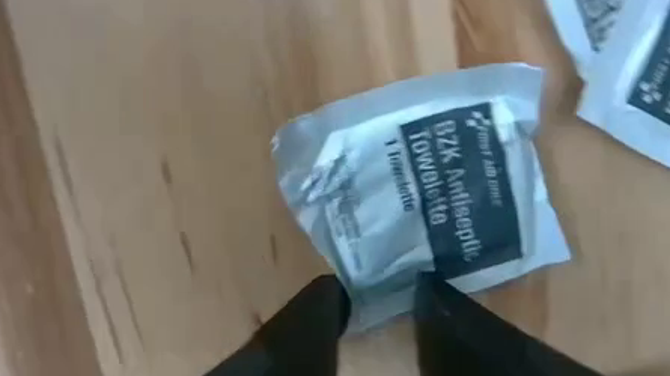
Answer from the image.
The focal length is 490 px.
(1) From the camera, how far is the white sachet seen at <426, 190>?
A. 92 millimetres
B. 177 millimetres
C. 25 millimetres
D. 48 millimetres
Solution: A
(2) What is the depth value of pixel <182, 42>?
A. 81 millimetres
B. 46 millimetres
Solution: A
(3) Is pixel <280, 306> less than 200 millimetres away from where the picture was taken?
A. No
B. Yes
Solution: B
